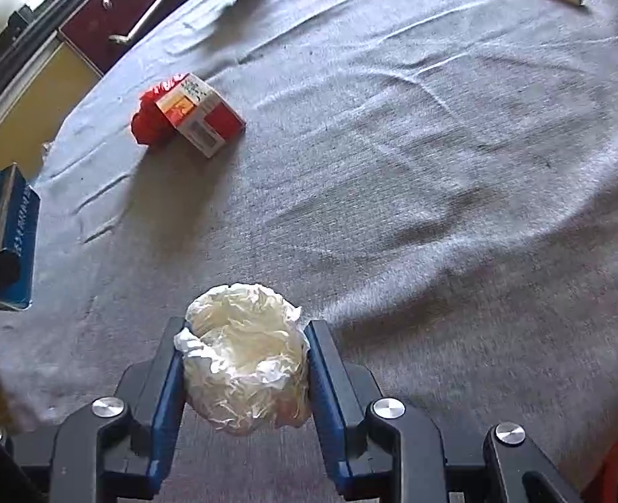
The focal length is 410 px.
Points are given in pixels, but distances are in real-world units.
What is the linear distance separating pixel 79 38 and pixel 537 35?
2.959 feet

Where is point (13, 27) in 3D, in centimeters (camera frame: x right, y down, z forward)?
(-75.8, -58.7, 76.0)

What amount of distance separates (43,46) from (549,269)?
93.6cm

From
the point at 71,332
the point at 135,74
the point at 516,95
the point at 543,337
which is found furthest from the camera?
the point at 135,74

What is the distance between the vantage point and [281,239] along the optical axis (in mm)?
269

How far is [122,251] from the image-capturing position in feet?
1.13

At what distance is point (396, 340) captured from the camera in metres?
0.20

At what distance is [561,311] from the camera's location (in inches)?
6.57

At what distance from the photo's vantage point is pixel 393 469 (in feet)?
0.22

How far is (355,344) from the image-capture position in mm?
209

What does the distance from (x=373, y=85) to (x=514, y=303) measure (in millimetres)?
203

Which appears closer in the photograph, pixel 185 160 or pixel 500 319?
pixel 500 319

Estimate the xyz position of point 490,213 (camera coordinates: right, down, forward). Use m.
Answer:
(0.100, -0.019, 0.210)

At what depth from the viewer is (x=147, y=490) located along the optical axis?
0.07 metres

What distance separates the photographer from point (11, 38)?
0.78m

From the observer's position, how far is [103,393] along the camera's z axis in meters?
0.27

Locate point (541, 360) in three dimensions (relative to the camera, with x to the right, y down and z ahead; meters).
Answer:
(0.107, 0.050, 0.162)

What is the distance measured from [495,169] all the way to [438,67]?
10.9cm

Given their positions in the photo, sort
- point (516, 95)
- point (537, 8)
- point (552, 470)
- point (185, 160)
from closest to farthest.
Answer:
point (552, 470), point (516, 95), point (537, 8), point (185, 160)

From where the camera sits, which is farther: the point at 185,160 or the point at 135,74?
the point at 135,74

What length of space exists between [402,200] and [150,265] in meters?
0.20

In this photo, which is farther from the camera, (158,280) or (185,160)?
(185,160)

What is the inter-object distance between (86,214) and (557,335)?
0.45 meters
